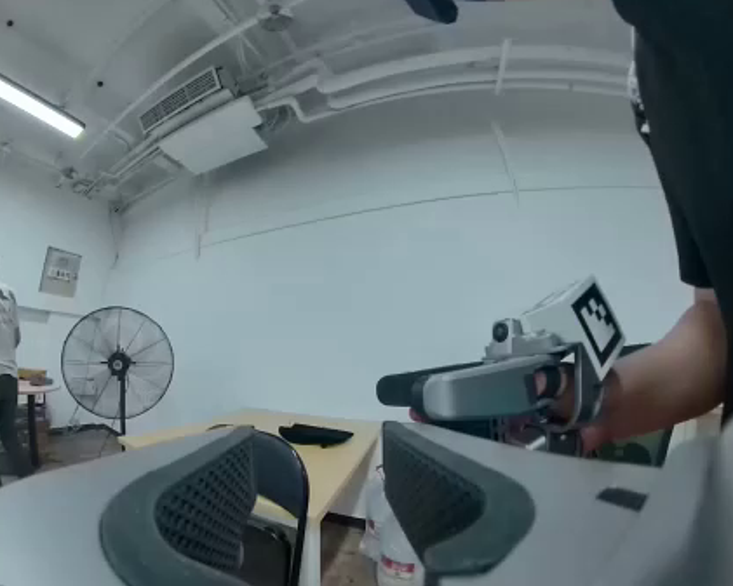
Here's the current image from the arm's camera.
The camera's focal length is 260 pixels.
Question: Find which of point (218, 409) and point (420, 89) lies farther from the camera.
Answer: Point (218, 409)

Question: So how far away from us is the standing fan near (115, 364) in this picture? Answer in meters. No need to be exact.
Answer: 1.2 meters

Question: Find the distance between point (481, 232) and the camera. Answer in meters. No need to be exact.
Answer: 1.7 meters

Question: How far does point (127, 366) lie from the point of view of this shot? Answer in meters. No need to be exact.
Answer: 1.3 meters

Question: Depth to point (131, 332), please. Answer in meters. No need to be exact.
Answer: 1.4 meters

Question: Is point (340, 244) out past 3 meters from the camera?
Answer: No

